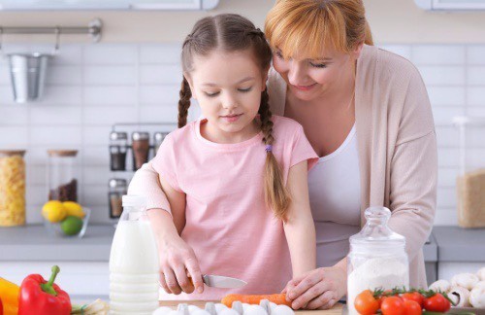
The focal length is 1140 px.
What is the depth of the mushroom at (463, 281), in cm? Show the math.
Opposite edges: (453, 276), (477, 282)
True size ≈ 4.7 cm
Size in pixels = √((477 - 453)² + (282 - 276)²) = 25 px
Distance = focal length × true size / size in pixels = 1140 × 4.7 / 25 = 214.3 cm
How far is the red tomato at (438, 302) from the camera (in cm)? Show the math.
Opposite edges: (423, 303), (450, 303)
True size ≈ 4.0 cm
Size in pixels = 450 - 423 = 27 px
Distance = focal length × true size / size in pixels = 1140 × 4.0 / 27 = 168.9 cm
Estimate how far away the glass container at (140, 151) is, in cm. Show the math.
Opposite edges: (135, 131), (135, 171)
True size ≈ 11.0 cm
Size in pixels = 171 - 131 = 40 px
Distance = focal length × true size / size in pixels = 1140 × 11.0 / 40 = 313.5 cm
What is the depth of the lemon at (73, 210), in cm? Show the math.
Opposite edges: (62, 202), (84, 216)
True size ≈ 7.2 cm
Size in pixels = √((84 - 62)² + (216 - 202)²) = 26 px
Distance = focal length × true size / size in pixels = 1140 × 7.2 / 26 = 315.7 cm
